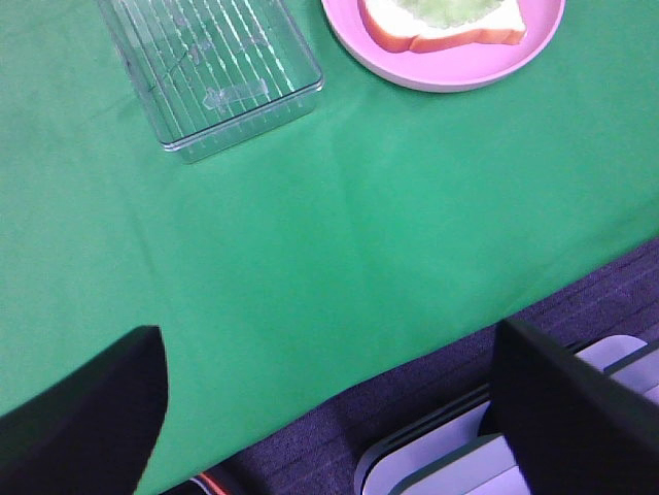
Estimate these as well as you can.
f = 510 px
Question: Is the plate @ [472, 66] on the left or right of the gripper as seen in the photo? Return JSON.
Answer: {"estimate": "right"}

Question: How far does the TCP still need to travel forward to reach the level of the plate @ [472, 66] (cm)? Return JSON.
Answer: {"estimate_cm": 35.5}

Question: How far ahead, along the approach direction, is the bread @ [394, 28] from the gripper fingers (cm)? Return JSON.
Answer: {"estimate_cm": 35.6}

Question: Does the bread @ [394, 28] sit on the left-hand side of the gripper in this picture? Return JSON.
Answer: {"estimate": false}

